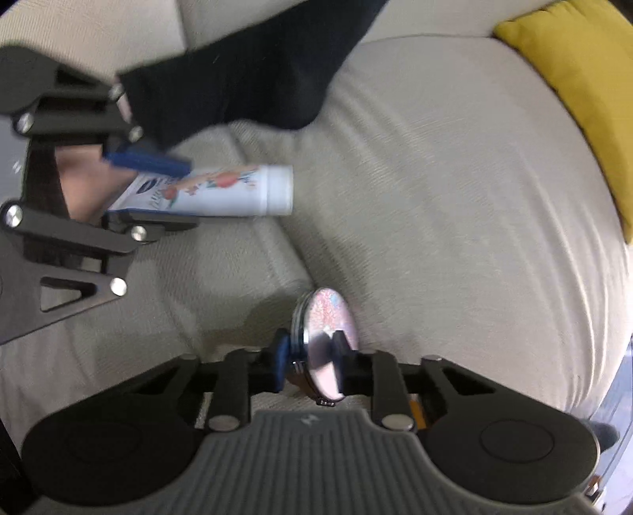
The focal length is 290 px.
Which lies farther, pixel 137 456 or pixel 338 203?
pixel 338 203

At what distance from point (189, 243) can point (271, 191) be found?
0.220 ft

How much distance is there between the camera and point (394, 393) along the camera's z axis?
0.07 metres

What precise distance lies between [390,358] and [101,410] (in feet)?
0.28

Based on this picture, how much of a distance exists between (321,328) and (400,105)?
0.688ft

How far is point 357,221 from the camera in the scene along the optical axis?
0.20 meters

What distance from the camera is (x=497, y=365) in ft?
0.66

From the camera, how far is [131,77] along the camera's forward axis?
0.460ft

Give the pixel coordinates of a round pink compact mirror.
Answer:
(326,329)

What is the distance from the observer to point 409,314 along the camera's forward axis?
19.3 cm

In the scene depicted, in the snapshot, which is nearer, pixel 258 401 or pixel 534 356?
pixel 258 401

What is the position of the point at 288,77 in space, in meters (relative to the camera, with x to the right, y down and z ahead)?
(-0.020, -0.138, 0.182)

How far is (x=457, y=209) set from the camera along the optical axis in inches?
8.41

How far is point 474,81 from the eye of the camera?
259 millimetres

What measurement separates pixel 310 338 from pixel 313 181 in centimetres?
11.7

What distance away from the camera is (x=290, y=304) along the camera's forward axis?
183 millimetres

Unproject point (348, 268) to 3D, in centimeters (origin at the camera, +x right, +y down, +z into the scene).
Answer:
(2.1, 0.1, 19.2)

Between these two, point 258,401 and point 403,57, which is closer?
point 258,401
